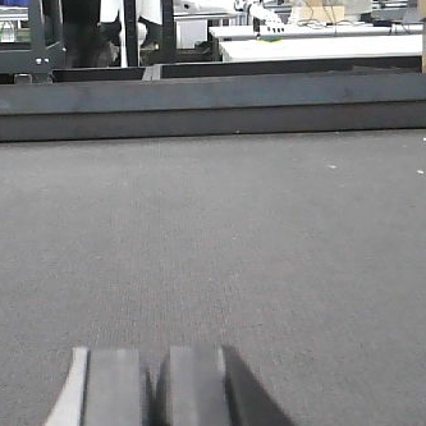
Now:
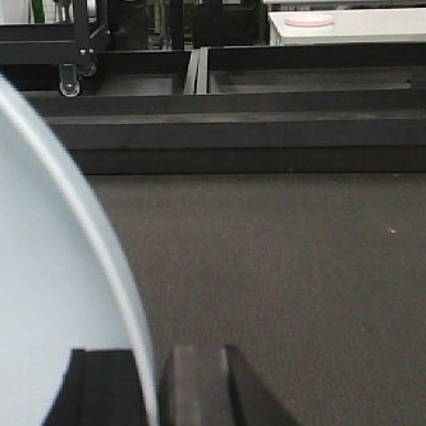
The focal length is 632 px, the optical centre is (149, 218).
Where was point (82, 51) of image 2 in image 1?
[38, 60]
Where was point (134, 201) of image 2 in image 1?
[86, 156]
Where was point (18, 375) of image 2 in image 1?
out of view
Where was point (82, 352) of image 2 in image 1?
on the gripper
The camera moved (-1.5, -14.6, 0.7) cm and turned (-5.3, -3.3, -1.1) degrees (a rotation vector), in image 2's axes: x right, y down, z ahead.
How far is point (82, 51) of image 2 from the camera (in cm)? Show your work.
Same point in image 1: (38, 60)
Lens distortion: small
Corrected for the turn = (38, 60) rotated by (5.3, 3.3, 1.1) degrees = (76, -4)
Parallax in y = -4 − 51 = -55 px
Pixels from centre = -4 − 218 = -222 px
Depth = (focal length × move down − pixels from centre × move ahead) / parallax = (632 × (-14.6) − (-222) × 0.7) / (-55) = (-9227.2 − (-155.4)) / (-55) = -9071.8 / (-55) = 164.9 cm
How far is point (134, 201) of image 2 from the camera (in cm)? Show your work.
Same point in image 1: (86, 156)
Lens distortion: small
Corrected for the turn = (86, 156) rotated by (5.3, 3.3, 1.1) degrees = (124, 96)
Parallax in y = 96 − 201 = -105 px
Pixels from centre = 96 − 218 = -122 px
Depth = (focal length × move down − pixels from centre × move ahead) / parallax = (632 × (-14.6) − (-122) × 0.7) / (-105) = (-9227.2 − (-85.4)) / (-105) = -9141.8 / (-105) = 87.1 cm
